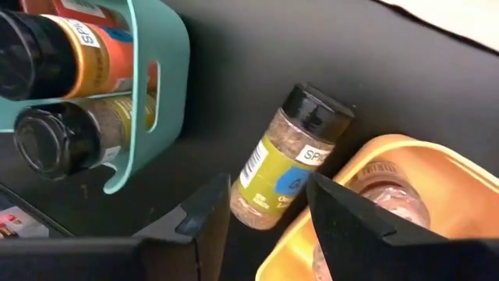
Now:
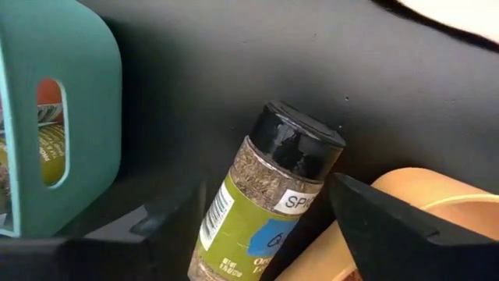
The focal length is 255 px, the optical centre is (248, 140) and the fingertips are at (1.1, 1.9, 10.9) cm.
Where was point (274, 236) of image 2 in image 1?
[294, 180]
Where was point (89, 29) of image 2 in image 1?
[173, 24]
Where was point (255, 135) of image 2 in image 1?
[286, 107]
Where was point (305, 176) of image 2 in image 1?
[322, 137]
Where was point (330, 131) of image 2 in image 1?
[344, 107]
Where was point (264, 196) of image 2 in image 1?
[290, 151]
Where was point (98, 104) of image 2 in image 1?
[175, 78]
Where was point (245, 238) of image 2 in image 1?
[273, 180]
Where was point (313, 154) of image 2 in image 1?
[329, 122]
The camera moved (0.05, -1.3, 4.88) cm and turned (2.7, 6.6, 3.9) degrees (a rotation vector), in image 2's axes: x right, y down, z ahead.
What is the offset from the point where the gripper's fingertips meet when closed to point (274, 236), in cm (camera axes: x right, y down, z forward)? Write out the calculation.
In image 1: (294, 180)
Lens distortion: small
Corrected for the turn = (294, 180) rotated by (-2.7, -6.6, -3.9) degrees = (267, 190)
Parallax in y = 190 − 236 = -46 px
Pixels from centre = 190 − 140 = 50 px
Depth = (focal length × move down − pixels from centre × move ahead) ÷ parallax = (255 × (-1.3) − 50 × 4.88) ÷ (-46) = (-331.5 − 244) ÷ (-46) = -575.5 ÷ (-46) = 12.5 cm
Right of the camera = (x − centre x) × depth ÷ focal length = (274 − 248) × 12.5 ÷ 255 = 1.3 cm
Down from the camera = (y − centre y) × depth ÷ focal length = (236 − 140) × 12.5 ÷ 255 = 4.7 cm
Offset = (right, down, depth) − fingertips = (1.3, 4.7, 12.5) − (1.1, 1.9, 10.9) = (0.2, 2.8, 1.6) cm
Would closing now pinch that exact spot? no
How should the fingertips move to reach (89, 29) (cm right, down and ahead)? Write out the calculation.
In image 1: (173, 24)
Lens distortion: small
Corrected for the turn = (173, 24) rotated by (-2.7, -6.6, -3.9) degrees = (134, 40)
Parallax in x = 134 − 89 = 45 px
Pixels from centre = 134 − 248 = -114 px
Depth = (focal length × move right − pixels from centre × move ahead) ÷ parallax = (255 × 0.05 − (-114) × 4.88) ÷ 45 = (12.75 − (-556.32)) ÷ 45 = 569.07 ÷ 45 = 12.6 cm
Right of the camera ≈ -8.0 cm
Down from the camera ≈ -5.6 cm
Offset = (right, down, depth) − fingertips = (-8.0, -5.6, 12.6) − (1.1, 1.9, 10.9) = (-9.1, -7.5, 1.7) cm
Would closing now pinch that exact spot? no
